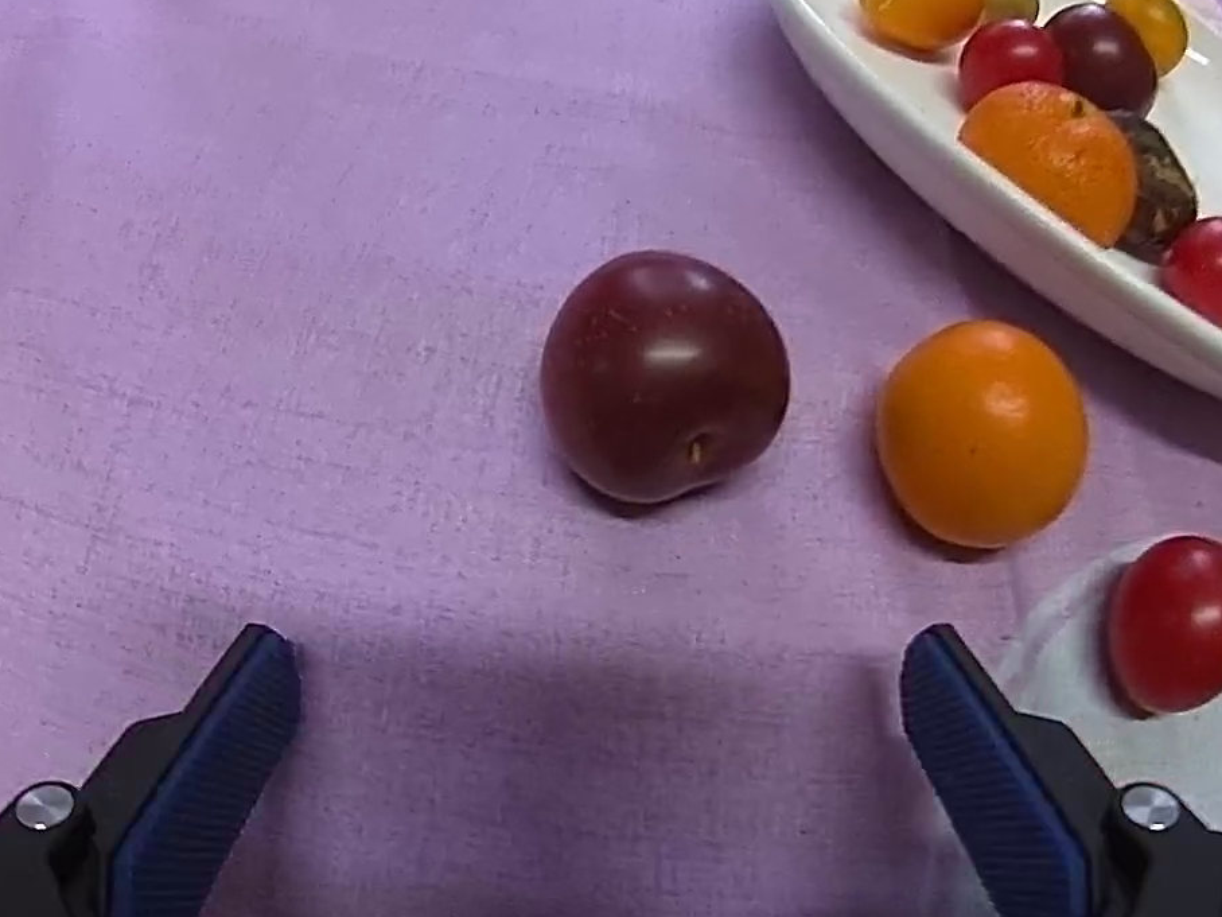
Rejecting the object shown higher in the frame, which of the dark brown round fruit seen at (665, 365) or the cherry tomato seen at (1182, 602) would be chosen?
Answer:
The cherry tomato.
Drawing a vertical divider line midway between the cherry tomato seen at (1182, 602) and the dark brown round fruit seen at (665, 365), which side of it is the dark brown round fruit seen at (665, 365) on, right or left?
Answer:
Left.
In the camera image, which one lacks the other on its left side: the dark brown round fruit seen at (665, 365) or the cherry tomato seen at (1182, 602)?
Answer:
The dark brown round fruit.
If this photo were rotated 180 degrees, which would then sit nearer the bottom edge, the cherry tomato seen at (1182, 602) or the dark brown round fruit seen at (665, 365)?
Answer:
The dark brown round fruit.
